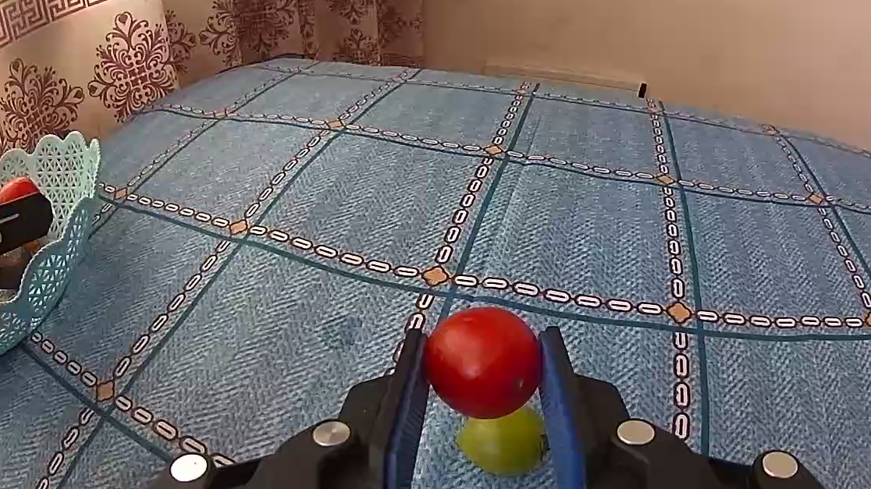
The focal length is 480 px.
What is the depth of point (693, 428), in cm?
17.7
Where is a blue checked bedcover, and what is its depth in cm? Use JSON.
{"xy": [767, 288], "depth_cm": 23.8}
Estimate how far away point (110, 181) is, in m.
0.30
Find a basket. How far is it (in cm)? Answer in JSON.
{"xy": [69, 186], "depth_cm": 25.7}
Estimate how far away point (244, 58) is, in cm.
61.5
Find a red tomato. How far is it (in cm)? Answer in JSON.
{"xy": [481, 358], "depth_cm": 10.7}
